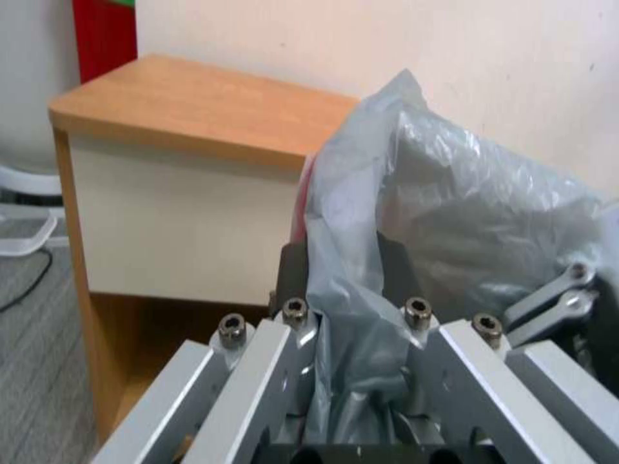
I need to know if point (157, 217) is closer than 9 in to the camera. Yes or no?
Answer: no
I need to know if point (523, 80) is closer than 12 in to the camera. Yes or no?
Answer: no
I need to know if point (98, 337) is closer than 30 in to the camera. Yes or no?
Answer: yes
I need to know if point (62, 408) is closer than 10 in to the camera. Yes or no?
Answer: no
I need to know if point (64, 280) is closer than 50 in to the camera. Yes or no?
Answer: yes
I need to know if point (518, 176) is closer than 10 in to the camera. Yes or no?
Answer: yes
